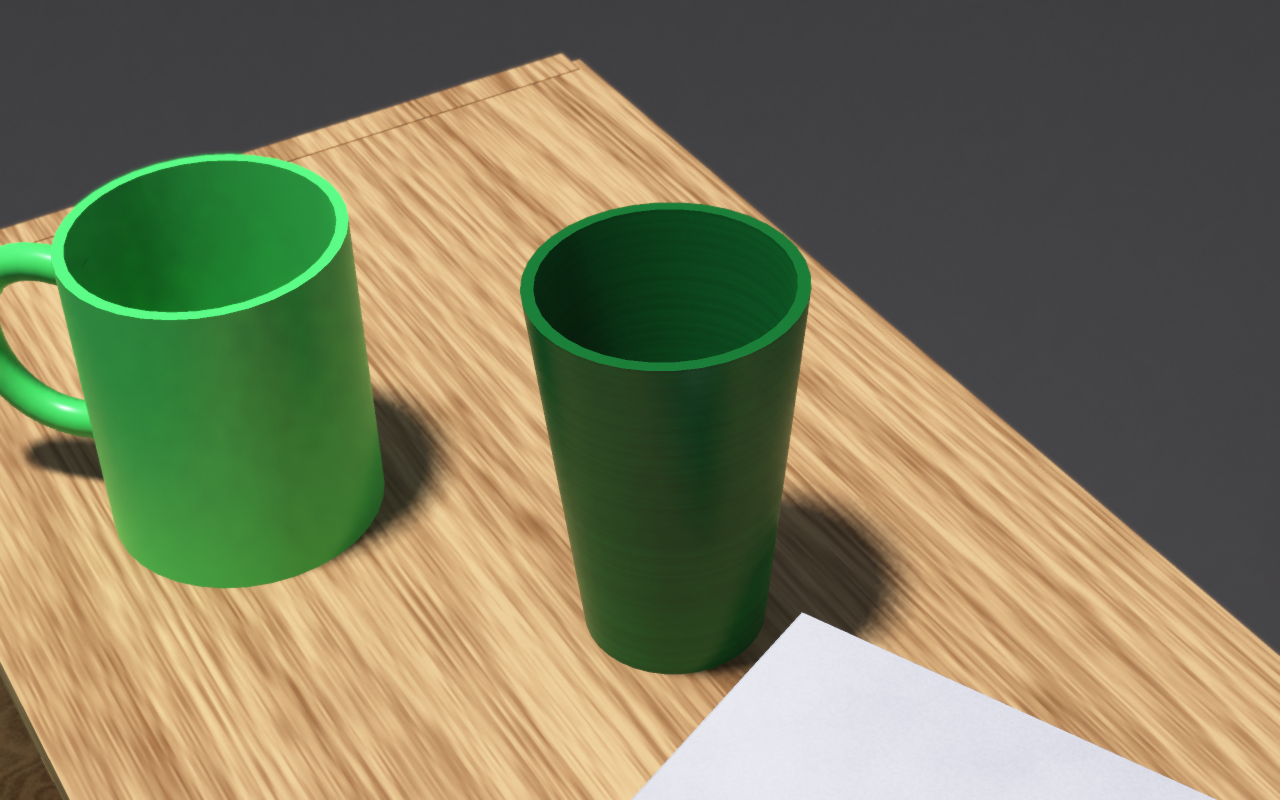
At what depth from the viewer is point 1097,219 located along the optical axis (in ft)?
9.776

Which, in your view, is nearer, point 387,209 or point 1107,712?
point 1107,712

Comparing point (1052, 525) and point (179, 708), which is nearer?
point (179, 708)

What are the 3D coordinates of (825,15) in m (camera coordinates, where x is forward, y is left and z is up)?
(3.454, -0.294, 0.609)

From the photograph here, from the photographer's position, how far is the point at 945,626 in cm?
54.1

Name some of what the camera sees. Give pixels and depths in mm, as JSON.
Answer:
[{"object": "mug", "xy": [217, 394], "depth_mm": 521}]

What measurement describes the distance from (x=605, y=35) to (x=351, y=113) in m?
0.436

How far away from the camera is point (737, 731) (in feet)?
1.430

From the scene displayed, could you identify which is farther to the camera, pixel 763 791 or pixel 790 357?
pixel 790 357

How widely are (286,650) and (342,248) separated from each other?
10.1 centimetres

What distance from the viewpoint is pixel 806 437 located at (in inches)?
23.63

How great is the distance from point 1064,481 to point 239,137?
2759 mm

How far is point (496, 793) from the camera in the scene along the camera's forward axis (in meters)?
0.503

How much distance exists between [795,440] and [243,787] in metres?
0.182

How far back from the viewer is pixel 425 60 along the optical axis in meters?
3.381

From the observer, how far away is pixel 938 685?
1.457 feet

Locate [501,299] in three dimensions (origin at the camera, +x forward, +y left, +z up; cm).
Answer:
(65.6, 4.2, 3.0)

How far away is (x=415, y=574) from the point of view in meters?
0.562
